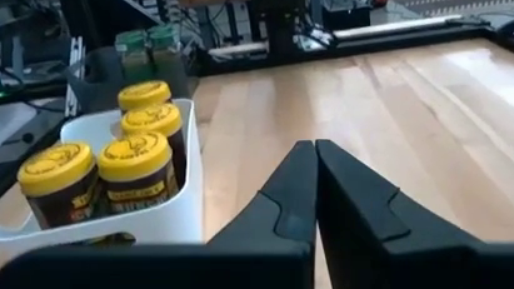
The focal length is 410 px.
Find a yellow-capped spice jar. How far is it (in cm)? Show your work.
Position in the image: (58, 174)
Endpoints: (48, 149), (77, 221)
Span in pixels = sqrt((77 - 48)^2 + (221 - 149)^2) = 78 px
Actual span: about 5.5 cm
Depth = focal length * actual span / span in pixels = 410 * 5.5 / 78 = 28.9 cm
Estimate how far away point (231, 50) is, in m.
0.769
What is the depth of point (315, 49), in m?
0.736
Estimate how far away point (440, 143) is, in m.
0.424
